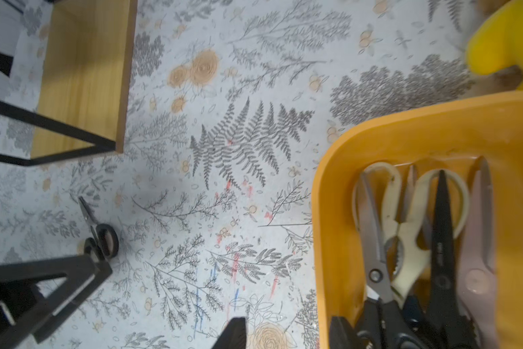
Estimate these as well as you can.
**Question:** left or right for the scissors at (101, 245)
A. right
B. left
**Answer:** B.

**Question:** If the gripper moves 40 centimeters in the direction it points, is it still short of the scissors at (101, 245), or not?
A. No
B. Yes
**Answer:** A.

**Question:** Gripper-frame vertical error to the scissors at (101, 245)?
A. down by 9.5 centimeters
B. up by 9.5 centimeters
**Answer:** A.

